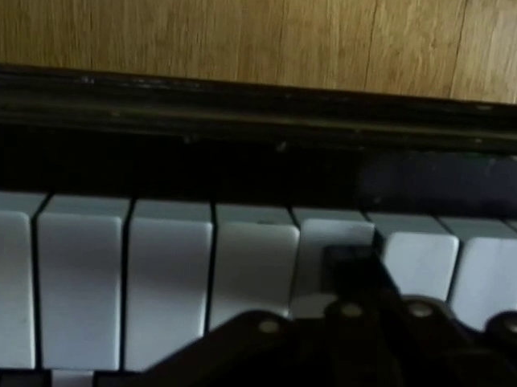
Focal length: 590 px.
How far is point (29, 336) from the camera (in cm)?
16.1
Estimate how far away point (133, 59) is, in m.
0.82
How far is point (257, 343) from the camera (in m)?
0.11
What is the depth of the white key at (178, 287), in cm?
16.2
